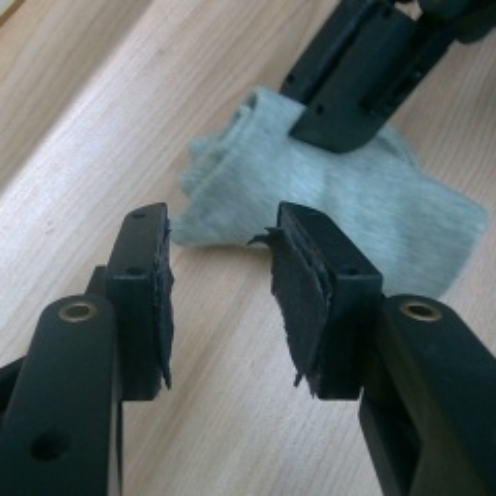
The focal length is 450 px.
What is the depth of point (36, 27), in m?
0.174
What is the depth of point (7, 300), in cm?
14.3
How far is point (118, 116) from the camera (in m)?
0.165
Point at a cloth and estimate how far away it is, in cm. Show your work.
Location: (410, 222)
Opposite edges: (193, 159), (483, 227)
Size in pixels = sqrt((483 - 193)^2 + (227 - 159)^2) = 298 px
True size: about 8.3 cm
Distance from the camera = focal length * true size / size in pixels = 450 * 8.3 / 298 = 12.5 cm
